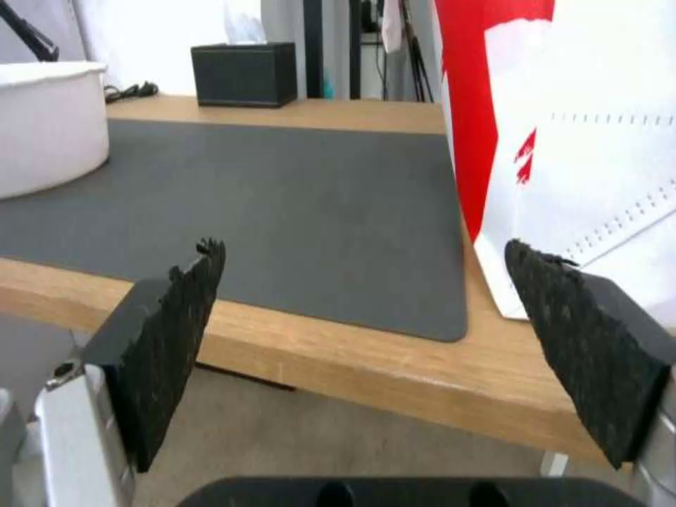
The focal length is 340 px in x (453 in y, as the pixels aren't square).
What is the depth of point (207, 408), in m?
1.28
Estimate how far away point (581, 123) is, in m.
0.20
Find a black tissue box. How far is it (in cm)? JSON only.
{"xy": [252, 76], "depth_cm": 74.0}
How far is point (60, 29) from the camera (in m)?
0.91
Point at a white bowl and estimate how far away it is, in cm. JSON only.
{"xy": [53, 104], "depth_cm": 38.3}
